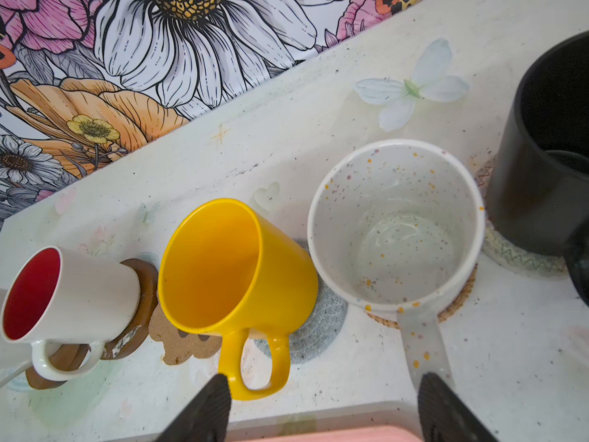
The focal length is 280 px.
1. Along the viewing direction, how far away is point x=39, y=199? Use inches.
24.6
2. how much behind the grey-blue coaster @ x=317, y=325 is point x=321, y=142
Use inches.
3.1
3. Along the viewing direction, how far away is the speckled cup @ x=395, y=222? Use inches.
8.7
